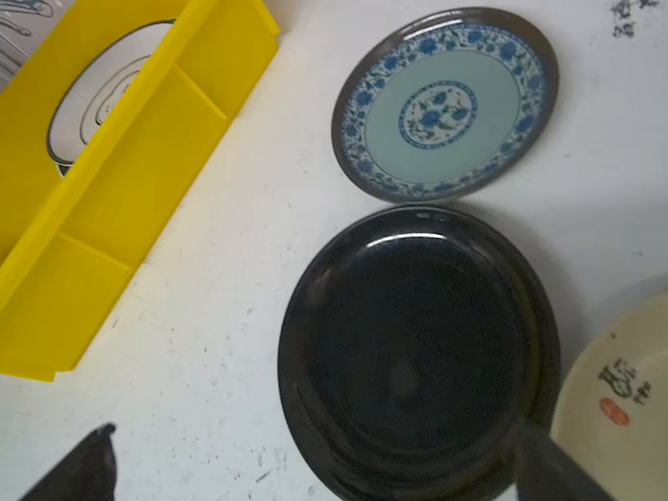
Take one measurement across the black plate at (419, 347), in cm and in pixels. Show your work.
Actual size ≈ 14.9 cm
Opposite edges: (332, 490), (500, 235)
Size in pixels = √((500 − 332)² + (490 − 235)²) = 305 px
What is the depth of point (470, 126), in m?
0.300
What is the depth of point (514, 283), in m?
0.227
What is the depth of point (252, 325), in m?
0.315
